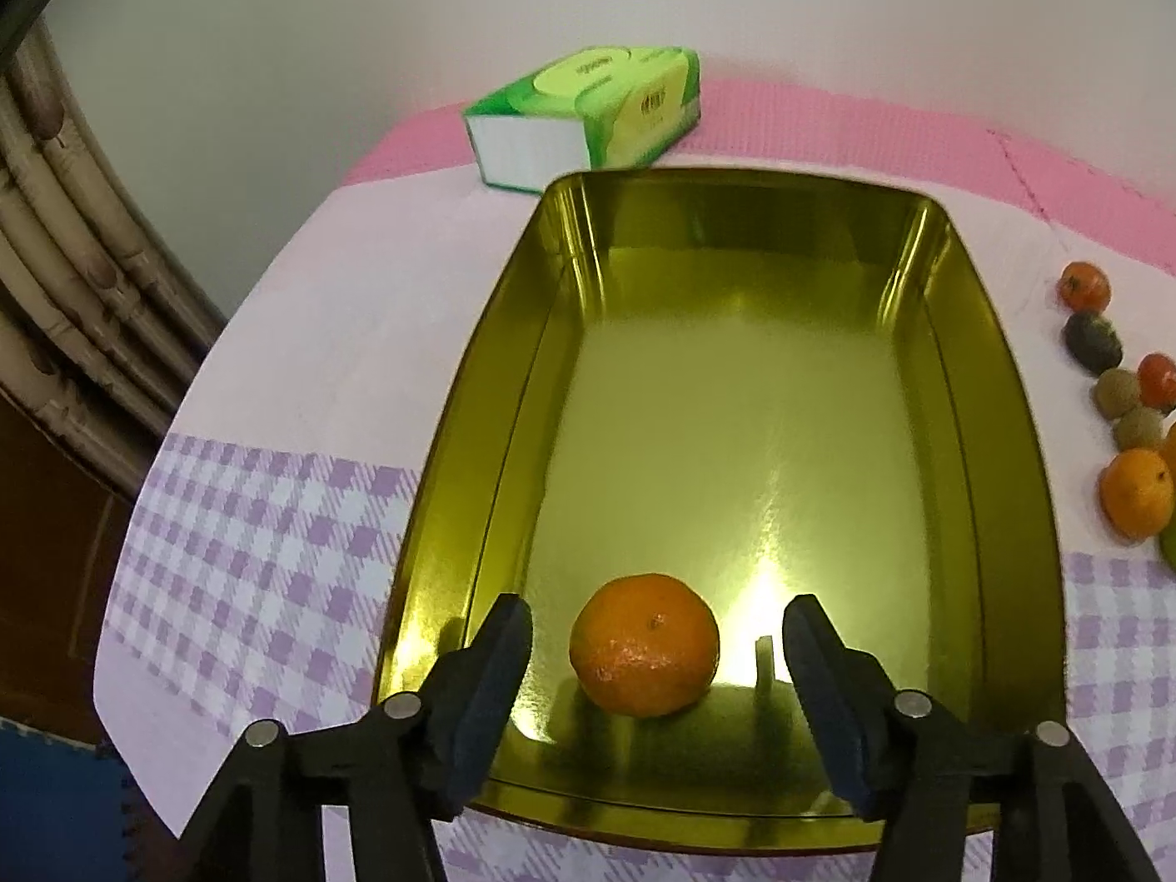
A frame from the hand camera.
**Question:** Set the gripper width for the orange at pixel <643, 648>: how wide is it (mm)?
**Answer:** about 39 mm

